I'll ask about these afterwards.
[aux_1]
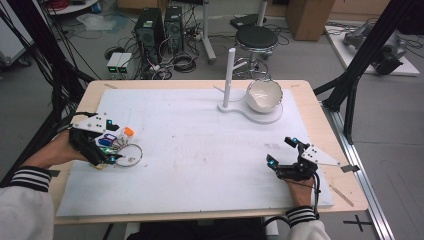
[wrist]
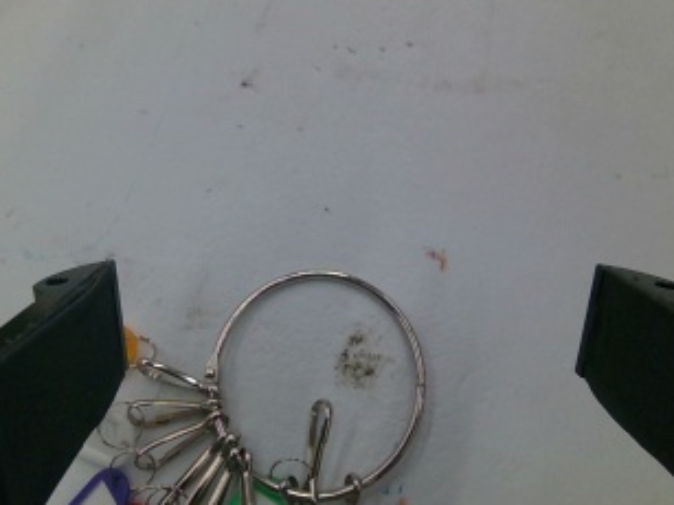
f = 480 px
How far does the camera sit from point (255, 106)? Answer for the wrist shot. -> 0.247 m.
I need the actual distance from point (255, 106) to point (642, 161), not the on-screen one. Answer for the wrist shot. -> 0.182 m.
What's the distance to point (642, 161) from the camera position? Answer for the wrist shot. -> 0.218 m.
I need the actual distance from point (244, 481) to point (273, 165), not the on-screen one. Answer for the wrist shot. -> 0.141 m.
